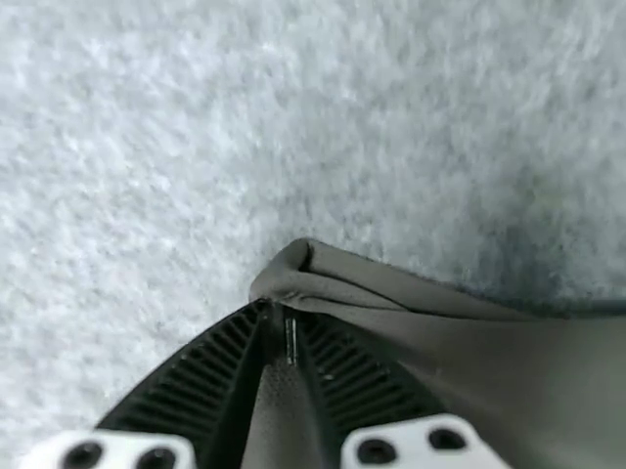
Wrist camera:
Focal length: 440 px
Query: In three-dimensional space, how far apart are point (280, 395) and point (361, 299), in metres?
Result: around 0.037m
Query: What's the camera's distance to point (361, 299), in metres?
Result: around 0.120m
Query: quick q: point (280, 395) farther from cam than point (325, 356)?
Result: yes
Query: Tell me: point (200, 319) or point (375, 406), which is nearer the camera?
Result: point (375, 406)
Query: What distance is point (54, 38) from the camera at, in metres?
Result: around 0.102m
